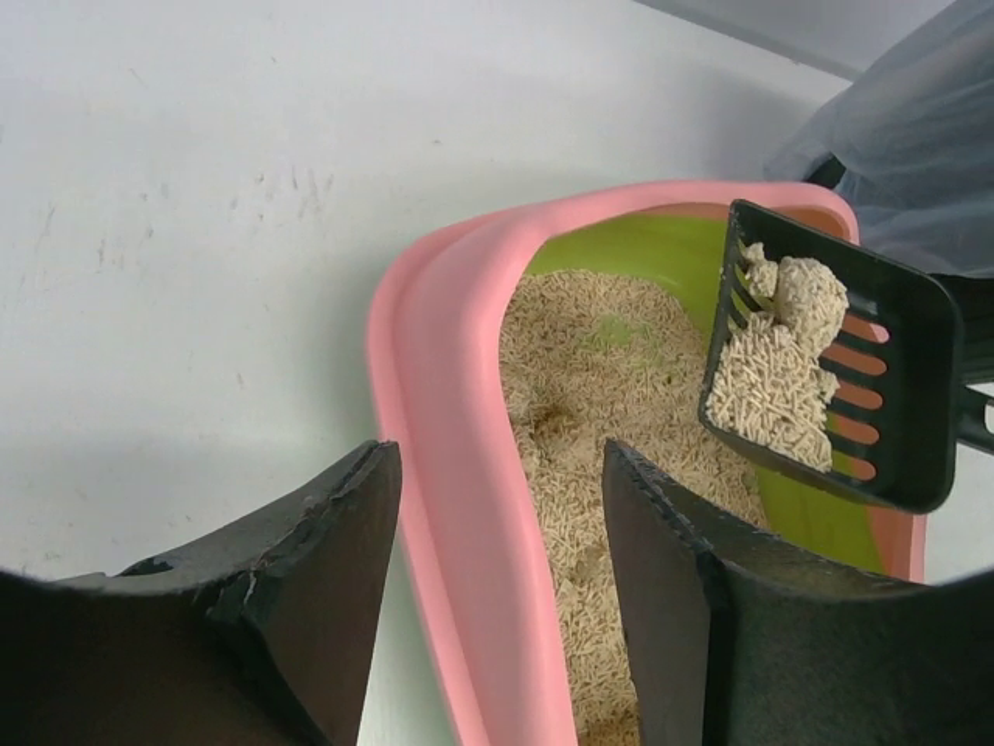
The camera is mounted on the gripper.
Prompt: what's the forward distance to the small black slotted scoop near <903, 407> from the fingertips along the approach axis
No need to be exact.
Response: 7 centimetres

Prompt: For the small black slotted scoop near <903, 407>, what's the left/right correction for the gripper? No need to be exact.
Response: right: 17 centimetres

